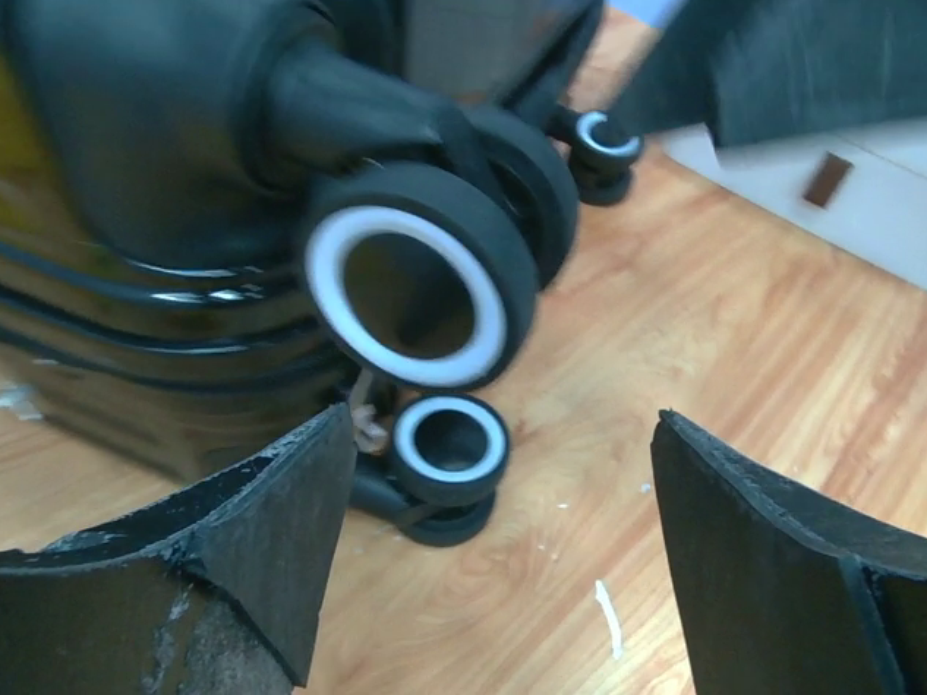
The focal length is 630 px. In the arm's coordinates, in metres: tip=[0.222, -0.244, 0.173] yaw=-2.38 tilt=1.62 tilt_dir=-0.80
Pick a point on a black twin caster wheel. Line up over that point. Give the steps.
Black twin caster wheel: at (426, 486)
Spot straight below the gripper: (454, 640)
Gap right in the picture ≈ -0.018 m
Gap up in the picture ≈ 0.042 m
Picture right, in the arm's axes = (cos(yaw), sin(yaw)) = (cos(-2.38), sin(-2.38)) = (-0.724, -0.690)
Picture up, in the arm's axes = (-sin(yaw), cos(yaw)) = (0.690, -0.724)
Move = gap right × picture right + gap up × picture up = -0.018 × (-0.724, -0.690) + 0.042 × (0.690, -0.724) = (0.042, -0.018) m
Goal = tip + move = (0.222, -0.244) + (0.042, -0.018) = (0.264, -0.262) m
Distance to move = √(0.042² + (-0.018)²) = 0.046 m
Lined up to begin with (within 0.02 m)? 0.046 ≥ 0.02, so no
